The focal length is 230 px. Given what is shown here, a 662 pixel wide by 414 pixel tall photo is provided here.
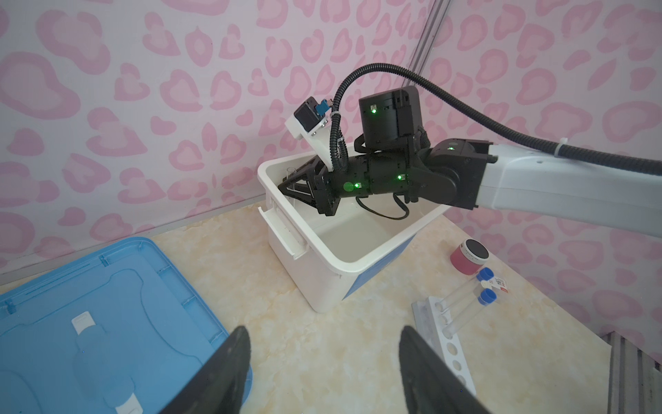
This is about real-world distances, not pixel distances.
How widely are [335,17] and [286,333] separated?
56.7 cm

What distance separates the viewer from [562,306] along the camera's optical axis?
0.600 meters

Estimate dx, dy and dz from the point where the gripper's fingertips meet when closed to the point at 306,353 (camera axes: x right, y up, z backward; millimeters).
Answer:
(-24, -166, -270)

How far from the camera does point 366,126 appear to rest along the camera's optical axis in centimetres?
29.5

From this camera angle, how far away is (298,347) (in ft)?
1.205

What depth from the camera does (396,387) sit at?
358 mm

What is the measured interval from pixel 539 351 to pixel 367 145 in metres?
0.524

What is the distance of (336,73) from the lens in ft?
1.807

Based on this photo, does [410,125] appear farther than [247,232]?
No

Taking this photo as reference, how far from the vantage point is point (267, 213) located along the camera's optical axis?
354 millimetres

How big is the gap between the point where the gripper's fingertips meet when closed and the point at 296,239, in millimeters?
241

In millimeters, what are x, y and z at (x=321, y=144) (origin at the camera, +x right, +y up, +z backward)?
(-2, 80, -321)

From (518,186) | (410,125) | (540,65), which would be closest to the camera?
(518,186)

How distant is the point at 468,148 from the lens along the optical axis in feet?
0.849

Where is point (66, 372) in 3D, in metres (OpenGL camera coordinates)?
(-0.316, -0.192, -0.285)

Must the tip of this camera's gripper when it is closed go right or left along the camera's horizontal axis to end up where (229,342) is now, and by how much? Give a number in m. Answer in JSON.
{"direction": "left", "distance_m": 0.032}

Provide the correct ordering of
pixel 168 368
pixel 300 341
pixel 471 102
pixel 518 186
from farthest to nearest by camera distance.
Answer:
pixel 471 102, pixel 300 341, pixel 168 368, pixel 518 186

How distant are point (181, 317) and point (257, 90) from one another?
15.56 inches

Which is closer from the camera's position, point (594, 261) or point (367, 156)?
point (367, 156)

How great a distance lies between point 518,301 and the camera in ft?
1.748

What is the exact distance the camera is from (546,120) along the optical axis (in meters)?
0.535

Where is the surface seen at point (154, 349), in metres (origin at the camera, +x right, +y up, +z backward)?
(-0.232, -0.185, -0.320)

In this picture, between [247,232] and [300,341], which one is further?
[247,232]

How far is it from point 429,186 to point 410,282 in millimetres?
307

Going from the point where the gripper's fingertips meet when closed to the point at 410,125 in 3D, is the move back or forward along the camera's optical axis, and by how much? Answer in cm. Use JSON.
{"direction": "forward", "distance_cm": 17.9}

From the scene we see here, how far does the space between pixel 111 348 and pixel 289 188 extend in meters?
0.318

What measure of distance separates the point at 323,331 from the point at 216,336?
16.7 cm
